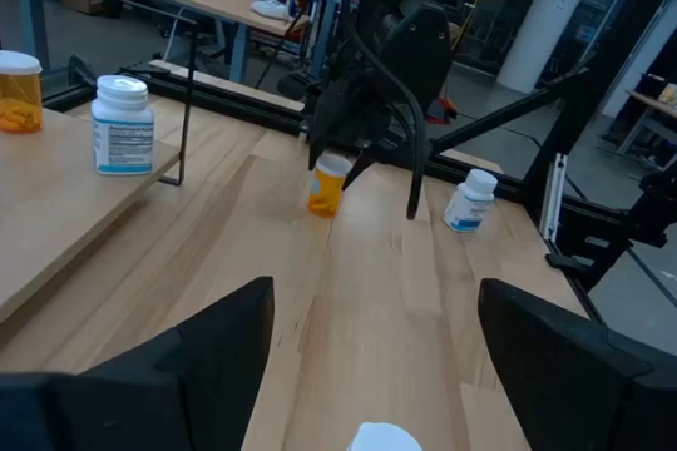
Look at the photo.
How far is it, along the gripper's heading, from the fingertips to the white cap @ (3,62)?
(A) 296 mm (B) 809 mm (C) 489 mm
-> A
What lateral and vertical jog brings the TCP onto the line toward the white cap @ (3,62)?
(A) left: 323 mm, then up: 74 mm (B) right: 323 mm, then up: 74 mm (C) left: 323 mm, then down: 74 mm (D) right: 323 mm, then down: 74 mm
-> A
